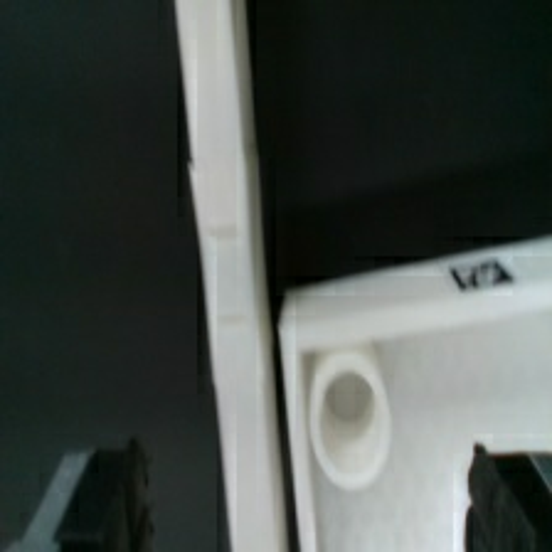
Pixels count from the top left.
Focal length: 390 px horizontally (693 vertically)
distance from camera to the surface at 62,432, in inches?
8.4 in

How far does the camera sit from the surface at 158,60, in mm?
179 mm

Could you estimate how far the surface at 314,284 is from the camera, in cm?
18.3 cm

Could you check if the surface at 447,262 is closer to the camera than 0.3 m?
Yes

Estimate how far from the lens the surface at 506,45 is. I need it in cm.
16.1 cm

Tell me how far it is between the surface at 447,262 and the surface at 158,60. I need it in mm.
140 mm

